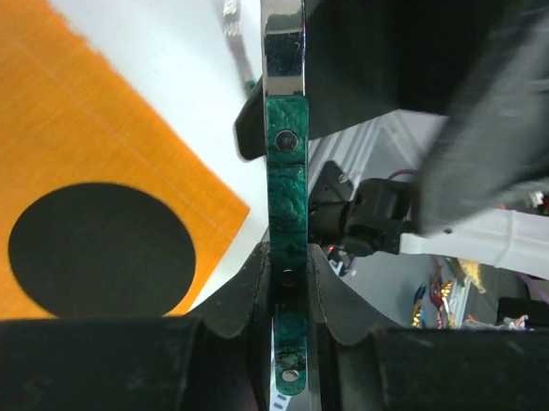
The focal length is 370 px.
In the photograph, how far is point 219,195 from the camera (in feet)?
1.40

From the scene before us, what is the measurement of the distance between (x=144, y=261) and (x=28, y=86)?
0.588ft

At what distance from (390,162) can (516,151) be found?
0.62 metres

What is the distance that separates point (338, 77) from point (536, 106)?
66mm

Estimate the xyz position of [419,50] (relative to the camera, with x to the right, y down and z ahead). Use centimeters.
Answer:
(5.6, -6.0, 14.0)

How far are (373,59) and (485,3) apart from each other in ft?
0.13

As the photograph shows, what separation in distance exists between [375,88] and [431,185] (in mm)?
83

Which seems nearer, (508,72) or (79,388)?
(79,388)

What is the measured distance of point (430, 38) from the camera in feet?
0.44

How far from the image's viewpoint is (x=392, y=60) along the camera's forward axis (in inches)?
5.66

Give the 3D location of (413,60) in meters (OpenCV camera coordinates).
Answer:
(0.055, -0.057, 0.143)

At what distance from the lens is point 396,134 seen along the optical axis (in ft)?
2.30

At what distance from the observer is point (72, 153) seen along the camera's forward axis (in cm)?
32.4

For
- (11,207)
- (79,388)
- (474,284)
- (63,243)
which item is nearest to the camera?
(79,388)

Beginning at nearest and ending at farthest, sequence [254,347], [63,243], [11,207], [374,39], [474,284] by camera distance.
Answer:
1. [254,347]
2. [374,39]
3. [11,207]
4. [63,243]
5. [474,284]

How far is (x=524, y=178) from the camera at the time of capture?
87 millimetres

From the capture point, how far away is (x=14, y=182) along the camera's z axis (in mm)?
295

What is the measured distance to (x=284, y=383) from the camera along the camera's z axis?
0.12 metres

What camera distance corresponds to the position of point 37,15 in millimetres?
311

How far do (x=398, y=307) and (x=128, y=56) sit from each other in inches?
23.14

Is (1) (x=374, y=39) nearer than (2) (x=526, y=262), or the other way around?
(1) (x=374, y=39)

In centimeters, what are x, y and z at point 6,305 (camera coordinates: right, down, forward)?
(-20.7, 7.7, 28.8)

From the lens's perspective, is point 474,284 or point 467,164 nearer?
point 467,164
